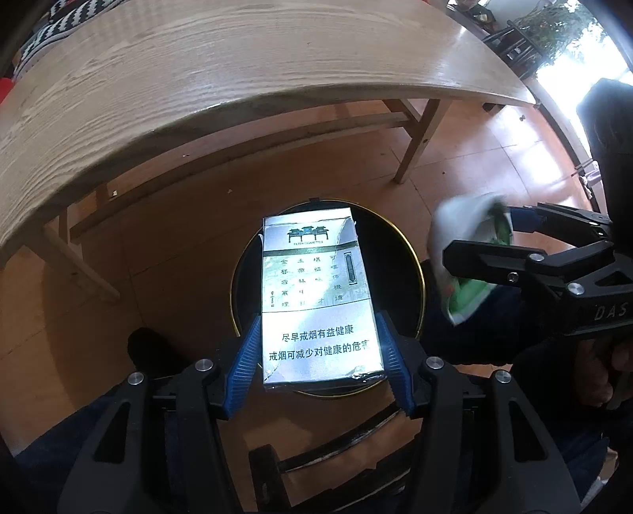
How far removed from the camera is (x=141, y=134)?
0.276 feet

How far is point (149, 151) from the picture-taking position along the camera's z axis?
93 millimetres

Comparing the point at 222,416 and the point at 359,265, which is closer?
the point at 222,416

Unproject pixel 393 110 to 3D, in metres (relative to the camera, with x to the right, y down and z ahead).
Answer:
(0.178, -0.341, 0.470)

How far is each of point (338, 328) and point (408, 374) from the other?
4.4 centimetres

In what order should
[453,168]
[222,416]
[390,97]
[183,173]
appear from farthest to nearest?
[453,168] > [183,173] > [390,97] > [222,416]

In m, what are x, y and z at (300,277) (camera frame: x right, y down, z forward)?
(-0.008, 0.011, 0.127)

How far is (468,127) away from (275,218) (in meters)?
1.151

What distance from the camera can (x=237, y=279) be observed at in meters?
0.259

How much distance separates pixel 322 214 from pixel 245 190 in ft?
1.503

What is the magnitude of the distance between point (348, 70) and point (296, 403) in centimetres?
56.2

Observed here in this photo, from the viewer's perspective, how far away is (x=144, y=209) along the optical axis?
0.488 meters

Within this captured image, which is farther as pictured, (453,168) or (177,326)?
(453,168)

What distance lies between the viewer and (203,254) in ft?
1.628

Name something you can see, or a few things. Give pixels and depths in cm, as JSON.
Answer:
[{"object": "wooden tabletop", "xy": [237, 79], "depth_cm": 10.3}, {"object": "black bin", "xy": [412, 257], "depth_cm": 31.1}, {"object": "silver-green cigarette pack", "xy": [317, 301], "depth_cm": 11.9}]

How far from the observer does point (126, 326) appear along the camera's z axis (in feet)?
1.363

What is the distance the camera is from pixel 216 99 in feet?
0.317

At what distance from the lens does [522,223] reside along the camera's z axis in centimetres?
13.2
